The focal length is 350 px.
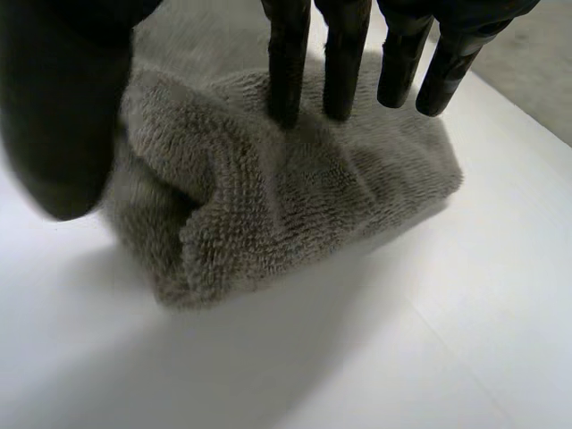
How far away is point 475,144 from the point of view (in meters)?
0.437

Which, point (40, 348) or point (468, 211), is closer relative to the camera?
point (40, 348)

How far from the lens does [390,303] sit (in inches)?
10.56

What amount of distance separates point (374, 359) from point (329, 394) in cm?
4.2

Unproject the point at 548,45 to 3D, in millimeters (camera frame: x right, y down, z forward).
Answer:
(402, -253, 529)

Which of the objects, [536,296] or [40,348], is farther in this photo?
[536,296]

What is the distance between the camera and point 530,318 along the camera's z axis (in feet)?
0.960

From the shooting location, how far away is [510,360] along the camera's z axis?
0.871 ft

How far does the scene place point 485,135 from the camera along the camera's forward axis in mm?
459

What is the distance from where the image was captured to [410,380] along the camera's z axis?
237mm

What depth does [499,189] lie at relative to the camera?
391mm

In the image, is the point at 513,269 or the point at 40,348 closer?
the point at 40,348

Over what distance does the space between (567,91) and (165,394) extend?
0.663 meters

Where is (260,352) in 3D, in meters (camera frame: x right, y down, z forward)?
(-0.014, 0.088, 0.220)

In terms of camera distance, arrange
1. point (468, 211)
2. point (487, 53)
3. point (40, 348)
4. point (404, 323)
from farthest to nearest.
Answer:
point (487, 53) > point (468, 211) > point (404, 323) > point (40, 348)

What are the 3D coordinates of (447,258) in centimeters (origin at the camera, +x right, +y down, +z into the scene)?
(14.5, 4.2, 31.0)

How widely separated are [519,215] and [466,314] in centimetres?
15.9

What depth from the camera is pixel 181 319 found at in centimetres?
21.9

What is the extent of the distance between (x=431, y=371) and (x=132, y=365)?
0.643 feet

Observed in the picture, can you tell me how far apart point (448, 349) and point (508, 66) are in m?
0.524

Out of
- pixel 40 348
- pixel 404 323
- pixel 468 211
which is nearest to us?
pixel 40 348

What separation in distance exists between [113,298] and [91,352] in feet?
0.106

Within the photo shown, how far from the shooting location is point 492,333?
0.275 meters
